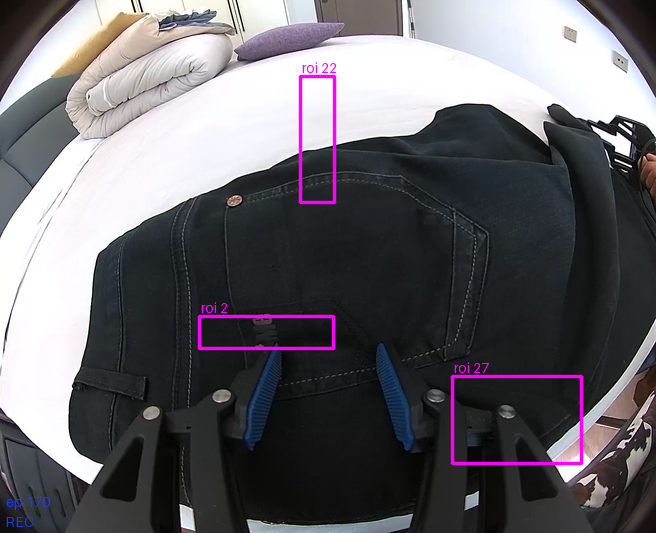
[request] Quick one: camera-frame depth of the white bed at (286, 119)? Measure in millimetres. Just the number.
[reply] 292
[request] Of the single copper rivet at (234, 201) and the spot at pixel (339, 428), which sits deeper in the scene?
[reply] single copper rivet at (234, 201)
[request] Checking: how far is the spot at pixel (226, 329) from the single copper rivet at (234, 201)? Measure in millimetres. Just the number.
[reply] 90
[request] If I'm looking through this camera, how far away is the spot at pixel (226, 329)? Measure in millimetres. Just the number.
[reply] 137
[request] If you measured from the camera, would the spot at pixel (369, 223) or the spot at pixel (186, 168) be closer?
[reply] spot at pixel (369, 223)
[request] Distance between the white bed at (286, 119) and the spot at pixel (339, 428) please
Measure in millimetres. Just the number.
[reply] 356
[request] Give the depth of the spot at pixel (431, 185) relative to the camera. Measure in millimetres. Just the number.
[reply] 157
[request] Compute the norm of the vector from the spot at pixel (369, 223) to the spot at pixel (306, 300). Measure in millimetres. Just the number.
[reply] 59
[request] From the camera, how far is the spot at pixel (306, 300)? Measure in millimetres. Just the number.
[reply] 137
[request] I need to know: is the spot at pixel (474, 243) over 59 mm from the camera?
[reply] yes
